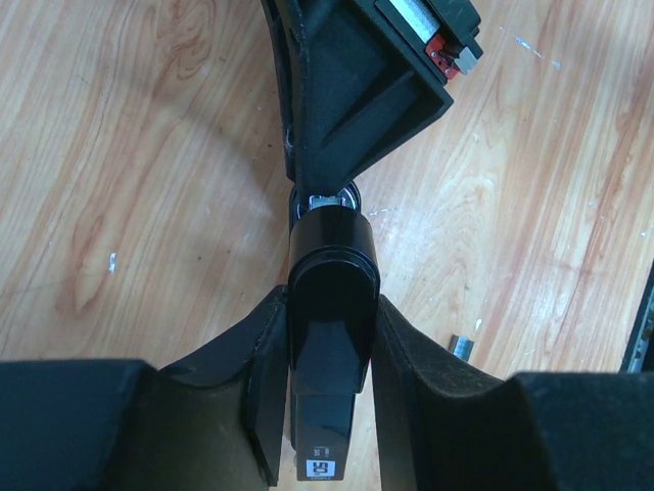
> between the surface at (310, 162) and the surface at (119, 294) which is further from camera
The surface at (119, 294)
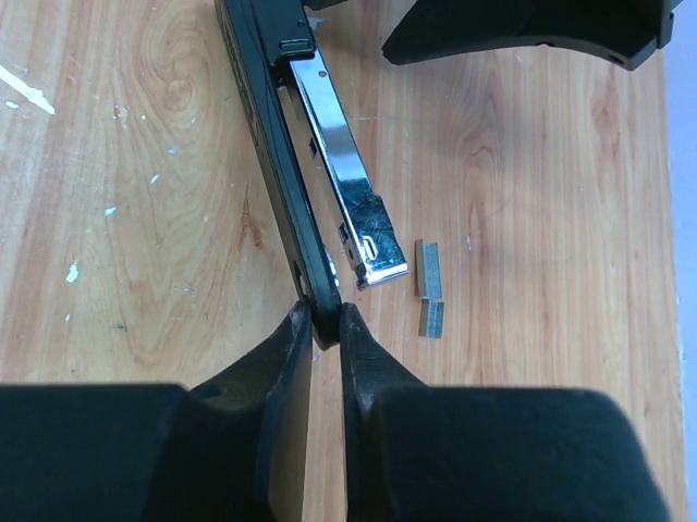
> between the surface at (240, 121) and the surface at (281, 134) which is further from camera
The surface at (240, 121)
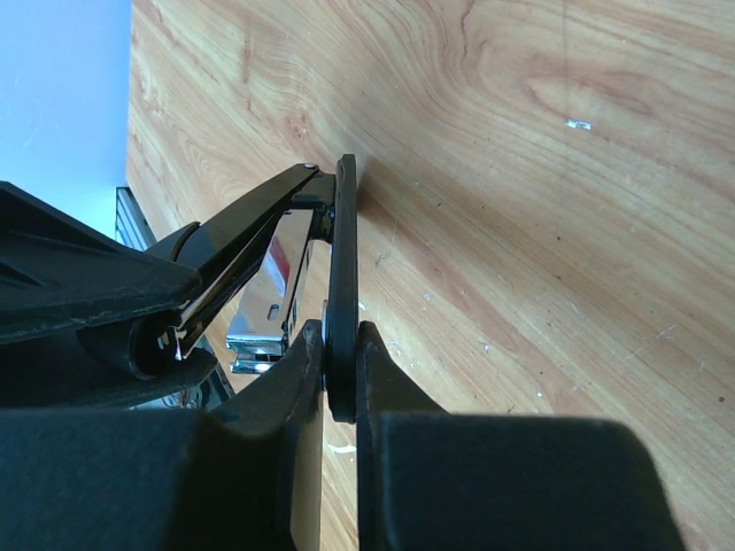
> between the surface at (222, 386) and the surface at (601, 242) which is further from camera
The surface at (222, 386)
